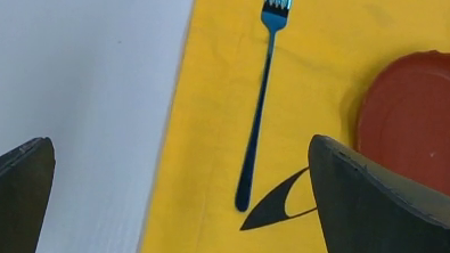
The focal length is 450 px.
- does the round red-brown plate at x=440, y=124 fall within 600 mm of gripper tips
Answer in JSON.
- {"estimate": true}
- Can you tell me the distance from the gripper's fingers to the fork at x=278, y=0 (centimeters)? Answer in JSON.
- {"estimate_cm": 28.2}
